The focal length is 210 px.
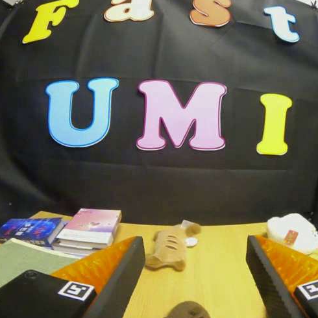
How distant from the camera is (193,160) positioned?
84.4 cm

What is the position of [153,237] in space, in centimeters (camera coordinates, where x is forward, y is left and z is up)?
(71.1, 3.2, -31.9)

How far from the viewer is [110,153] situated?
85.2cm

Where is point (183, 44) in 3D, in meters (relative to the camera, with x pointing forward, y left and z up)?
(0.762, -0.079, 0.544)

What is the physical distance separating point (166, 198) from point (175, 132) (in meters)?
0.309

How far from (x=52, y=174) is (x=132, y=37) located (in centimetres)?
76.3

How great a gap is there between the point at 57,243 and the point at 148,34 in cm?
94.0

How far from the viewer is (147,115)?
820 mm

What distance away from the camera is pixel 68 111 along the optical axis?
830 millimetres

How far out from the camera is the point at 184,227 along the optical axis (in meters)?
0.659

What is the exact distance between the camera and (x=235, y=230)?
0.702 metres

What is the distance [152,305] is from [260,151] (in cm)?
77.0

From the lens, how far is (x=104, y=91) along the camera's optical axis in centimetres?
80.9

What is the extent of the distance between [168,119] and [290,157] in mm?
582

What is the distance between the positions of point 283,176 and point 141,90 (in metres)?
0.752

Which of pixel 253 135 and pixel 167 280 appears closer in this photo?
pixel 167 280

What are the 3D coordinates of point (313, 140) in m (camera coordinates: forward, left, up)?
(0.808, -0.721, 0.097)

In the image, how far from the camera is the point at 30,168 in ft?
2.952

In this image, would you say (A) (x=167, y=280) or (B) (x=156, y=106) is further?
(B) (x=156, y=106)

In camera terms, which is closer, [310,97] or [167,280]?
[167,280]

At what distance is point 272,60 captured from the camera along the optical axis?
2.489 feet
